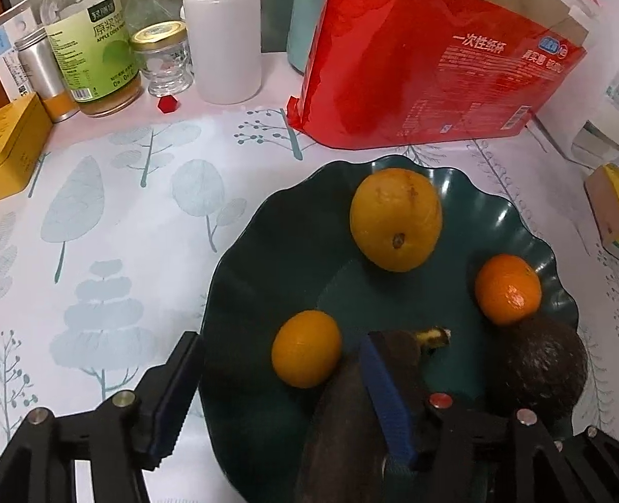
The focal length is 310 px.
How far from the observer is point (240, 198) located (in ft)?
0.65

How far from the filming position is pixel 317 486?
88 mm

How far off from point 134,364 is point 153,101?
9.34 inches

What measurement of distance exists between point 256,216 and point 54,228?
0.16 metres

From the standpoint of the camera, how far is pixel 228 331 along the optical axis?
13.6 cm

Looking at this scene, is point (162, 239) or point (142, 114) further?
point (142, 114)

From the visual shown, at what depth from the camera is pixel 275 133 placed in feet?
0.77

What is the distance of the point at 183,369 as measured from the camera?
0.275 ft

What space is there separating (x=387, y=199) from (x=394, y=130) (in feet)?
0.33

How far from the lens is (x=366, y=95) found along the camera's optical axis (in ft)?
0.59

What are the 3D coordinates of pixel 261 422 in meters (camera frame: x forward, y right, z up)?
(0.124, -0.020, -0.077)

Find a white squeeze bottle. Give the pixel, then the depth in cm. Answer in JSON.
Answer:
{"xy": [224, 48], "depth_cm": 20.3}

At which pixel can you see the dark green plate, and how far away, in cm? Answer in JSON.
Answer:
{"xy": [280, 246], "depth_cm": 16.4}

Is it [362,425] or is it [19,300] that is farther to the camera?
[19,300]

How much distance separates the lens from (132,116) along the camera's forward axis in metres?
0.23

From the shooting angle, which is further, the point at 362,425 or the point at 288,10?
the point at 288,10

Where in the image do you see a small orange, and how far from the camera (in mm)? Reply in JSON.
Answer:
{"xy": [306, 355], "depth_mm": 128}

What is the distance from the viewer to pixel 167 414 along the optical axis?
2.64 inches

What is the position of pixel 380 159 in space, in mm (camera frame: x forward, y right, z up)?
(192, 47, 59)

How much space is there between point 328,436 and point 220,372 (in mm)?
55
